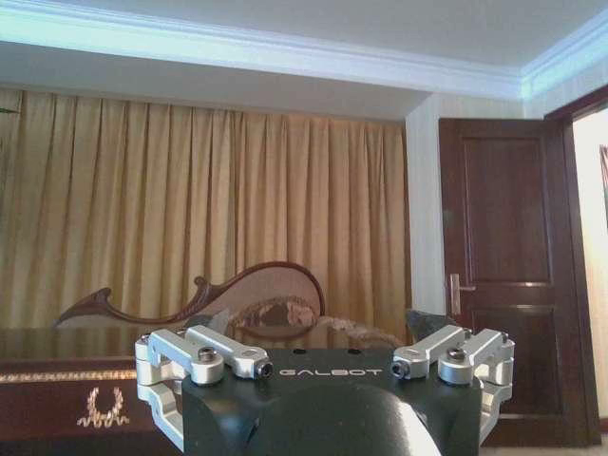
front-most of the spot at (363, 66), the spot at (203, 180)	spot at (363, 66)
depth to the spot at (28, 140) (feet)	9
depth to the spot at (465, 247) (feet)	7
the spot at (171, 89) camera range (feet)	9
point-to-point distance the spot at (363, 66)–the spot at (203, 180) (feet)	5
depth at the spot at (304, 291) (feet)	8
